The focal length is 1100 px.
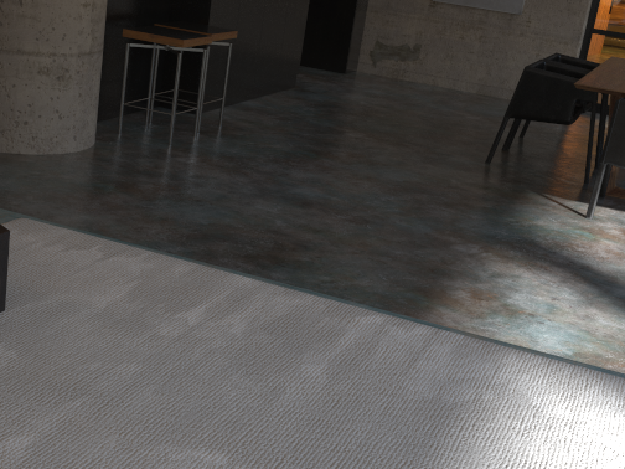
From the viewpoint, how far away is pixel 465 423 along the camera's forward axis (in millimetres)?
2730

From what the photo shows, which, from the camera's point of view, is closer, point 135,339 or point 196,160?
point 135,339

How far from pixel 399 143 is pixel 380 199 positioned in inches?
74.4

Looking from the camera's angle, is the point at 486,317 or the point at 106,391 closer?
the point at 106,391

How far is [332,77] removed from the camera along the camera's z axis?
11.5 metres

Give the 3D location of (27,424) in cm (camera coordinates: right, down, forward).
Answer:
(-62, 41, 234)

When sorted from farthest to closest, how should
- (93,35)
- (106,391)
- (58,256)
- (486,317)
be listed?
(93,35) > (486,317) > (58,256) > (106,391)

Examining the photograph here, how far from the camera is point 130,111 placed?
26.7 feet

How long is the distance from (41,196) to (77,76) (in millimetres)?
1173

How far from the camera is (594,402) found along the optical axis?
2988 mm

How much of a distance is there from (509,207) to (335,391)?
14.6ft

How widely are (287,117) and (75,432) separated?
6753 mm

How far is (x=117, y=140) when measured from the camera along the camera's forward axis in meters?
7.24

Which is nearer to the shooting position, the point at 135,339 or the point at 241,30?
the point at 135,339

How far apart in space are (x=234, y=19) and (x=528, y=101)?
2.37 metres

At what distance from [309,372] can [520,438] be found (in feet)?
1.82

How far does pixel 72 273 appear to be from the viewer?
3314 millimetres

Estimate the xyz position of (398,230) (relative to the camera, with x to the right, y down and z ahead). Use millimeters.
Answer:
(471, -21, 6138)

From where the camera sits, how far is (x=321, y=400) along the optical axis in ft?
8.92

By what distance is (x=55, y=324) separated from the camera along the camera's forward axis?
2.90m

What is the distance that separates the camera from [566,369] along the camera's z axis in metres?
3.19

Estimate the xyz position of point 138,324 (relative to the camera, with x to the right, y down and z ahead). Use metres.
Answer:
(-0.48, 0.25, 3.00)

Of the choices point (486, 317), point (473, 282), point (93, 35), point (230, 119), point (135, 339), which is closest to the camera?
point (135, 339)
